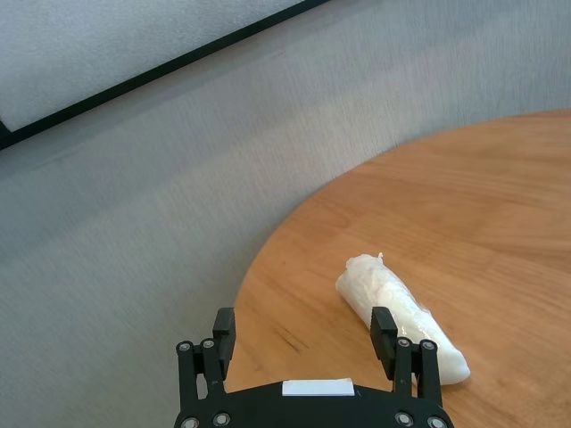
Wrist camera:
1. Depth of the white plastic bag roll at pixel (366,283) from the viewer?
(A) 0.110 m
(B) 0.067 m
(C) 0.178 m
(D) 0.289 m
(D)
